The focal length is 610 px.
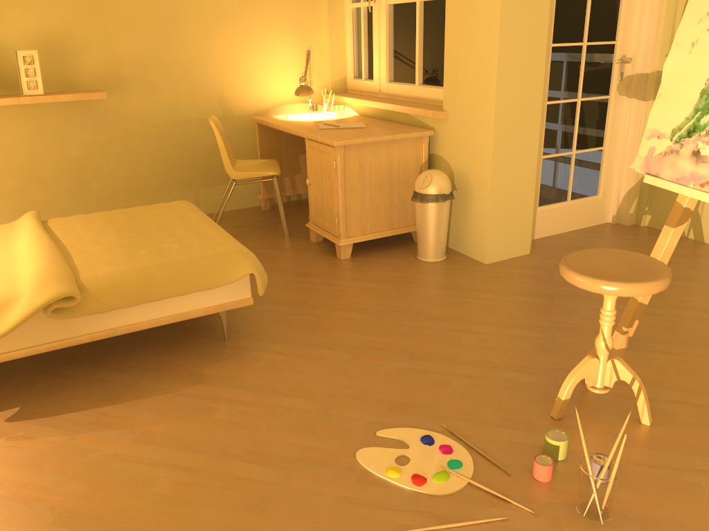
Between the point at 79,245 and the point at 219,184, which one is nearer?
the point at 79,245

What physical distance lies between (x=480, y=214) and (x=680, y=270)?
1150 millimetres

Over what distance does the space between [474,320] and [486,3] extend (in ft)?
5.42

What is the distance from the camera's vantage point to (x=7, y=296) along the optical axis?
224 cm

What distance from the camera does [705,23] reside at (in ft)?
7.29

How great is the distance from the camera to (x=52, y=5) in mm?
3868

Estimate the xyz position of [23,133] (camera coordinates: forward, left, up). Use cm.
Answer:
(400, 216, 86)

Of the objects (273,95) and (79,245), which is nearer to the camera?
(79,245)

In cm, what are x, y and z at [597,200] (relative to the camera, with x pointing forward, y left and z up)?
(418, -166, 45)

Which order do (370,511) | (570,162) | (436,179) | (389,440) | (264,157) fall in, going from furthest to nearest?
1. (264,157)
2. (570,162)
3. (436,179)
4. (389,440)
5. (370,511)

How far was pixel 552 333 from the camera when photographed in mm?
2762

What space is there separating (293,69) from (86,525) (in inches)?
149

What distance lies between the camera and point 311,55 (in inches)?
188

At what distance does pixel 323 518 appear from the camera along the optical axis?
1.74 m

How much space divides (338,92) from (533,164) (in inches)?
78.1

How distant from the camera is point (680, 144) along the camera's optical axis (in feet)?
7.46

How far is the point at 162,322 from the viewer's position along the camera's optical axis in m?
2.54

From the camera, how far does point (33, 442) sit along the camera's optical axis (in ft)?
6.91

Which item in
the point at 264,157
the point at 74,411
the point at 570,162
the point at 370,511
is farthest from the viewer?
the point at 264,157

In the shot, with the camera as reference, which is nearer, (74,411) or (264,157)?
(74,411)

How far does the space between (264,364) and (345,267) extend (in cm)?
115

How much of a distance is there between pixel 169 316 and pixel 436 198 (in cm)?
167

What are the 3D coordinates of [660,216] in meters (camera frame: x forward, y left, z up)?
(4.11, -2.04, 0.33)
